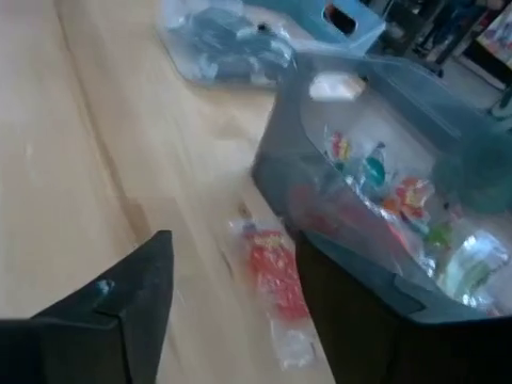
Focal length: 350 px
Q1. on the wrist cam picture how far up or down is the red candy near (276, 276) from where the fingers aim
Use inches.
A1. 2.1 down

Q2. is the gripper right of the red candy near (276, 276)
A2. No

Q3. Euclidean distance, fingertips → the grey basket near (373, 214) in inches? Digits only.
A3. 3.2

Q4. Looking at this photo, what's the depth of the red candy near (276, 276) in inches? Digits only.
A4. 7.4

